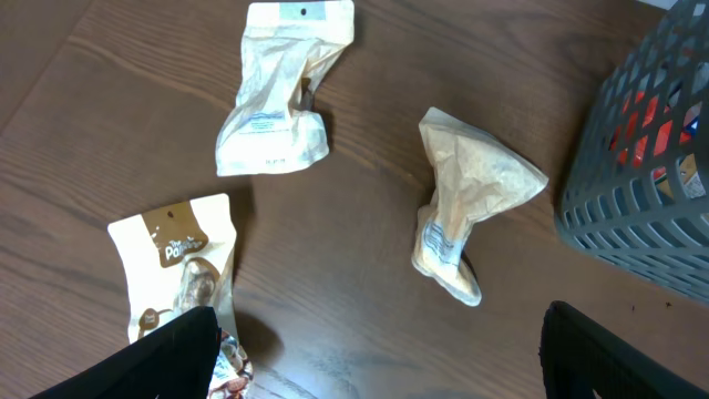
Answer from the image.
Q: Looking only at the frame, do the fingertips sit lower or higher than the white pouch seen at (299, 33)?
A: In the frame, the fingertips appear lower than the white pouch seen at (299, 33).
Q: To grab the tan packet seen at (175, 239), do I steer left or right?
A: Pretty sure it's left.
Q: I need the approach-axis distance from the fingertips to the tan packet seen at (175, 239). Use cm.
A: Roughly 26.3 centimeters ahead of the tips.
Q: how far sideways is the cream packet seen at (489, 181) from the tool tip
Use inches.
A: About 5.5 inches to the right.
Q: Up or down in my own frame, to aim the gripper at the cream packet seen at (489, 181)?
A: Go down.
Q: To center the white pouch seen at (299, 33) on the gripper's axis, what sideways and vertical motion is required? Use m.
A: You'd move 0.070 meters to the left and 0.062 meters up.
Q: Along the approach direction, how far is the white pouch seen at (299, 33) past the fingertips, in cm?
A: I'd say 40.6 centimeters.
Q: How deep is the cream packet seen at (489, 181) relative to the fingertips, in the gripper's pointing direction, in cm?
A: Something like 28.3 centimeters.
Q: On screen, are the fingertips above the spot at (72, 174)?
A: No.
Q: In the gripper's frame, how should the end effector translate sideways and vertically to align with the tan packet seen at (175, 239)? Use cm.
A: The alignment correction needed for the tan packet seen at (175, 239) in the end effector's frame is 19.9 centimeters to the left and 14.0 centimeters down.
